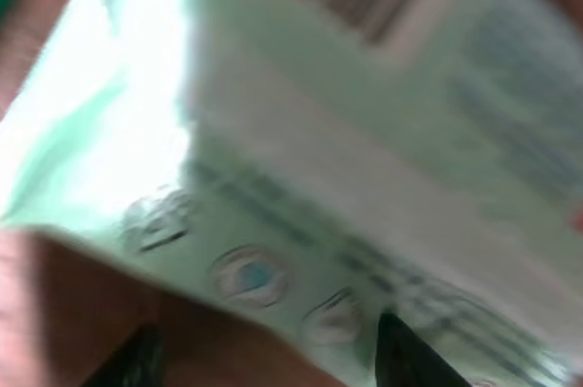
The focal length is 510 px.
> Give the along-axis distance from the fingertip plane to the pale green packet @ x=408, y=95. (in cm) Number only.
2.7
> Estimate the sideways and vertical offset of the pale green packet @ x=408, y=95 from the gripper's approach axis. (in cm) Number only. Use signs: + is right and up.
[+3.0, +4.4]
